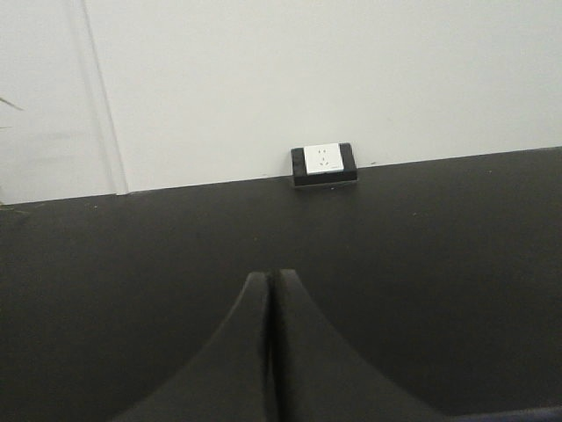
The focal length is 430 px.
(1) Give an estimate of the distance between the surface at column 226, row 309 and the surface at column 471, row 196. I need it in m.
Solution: Best guess: 0.531 m.
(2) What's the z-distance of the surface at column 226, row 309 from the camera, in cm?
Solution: The surface at column 226, row 309 sits about 56.9 cm away.
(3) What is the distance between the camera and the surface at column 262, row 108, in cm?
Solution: Approximately 101.6 cm.
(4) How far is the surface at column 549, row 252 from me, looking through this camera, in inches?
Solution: Roughly 23.9 in from the viewpoint.
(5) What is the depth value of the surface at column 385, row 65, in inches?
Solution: Looks like 38.7 in.
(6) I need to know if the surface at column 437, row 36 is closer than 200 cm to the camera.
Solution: yep
